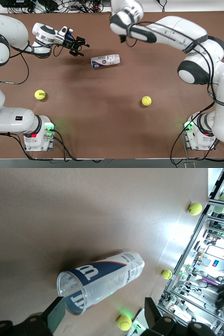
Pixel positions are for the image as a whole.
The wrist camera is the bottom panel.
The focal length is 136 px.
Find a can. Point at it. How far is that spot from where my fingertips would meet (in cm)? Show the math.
Where the fingertips would meet: pixel (104, 304), depth: about 16.4 cm
Can: pixel (105, 279), depth: about 23.7 cm
Forward = object depth - fingertip depth = 23.7 - 16.4 = 7.3 cm
Right of the fingertips: about -0.3 cm
Down from the fingertips: about -1.7 cm
Straight-line distance = sqrt(forward^2 + right^2 + down^2) = sqrt(7.3^2 + (-0.3)^2 + (-1.7)^2) = 7.5 cm
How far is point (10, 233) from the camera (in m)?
0.153
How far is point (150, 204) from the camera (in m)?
0.393
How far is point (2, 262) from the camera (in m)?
0.159
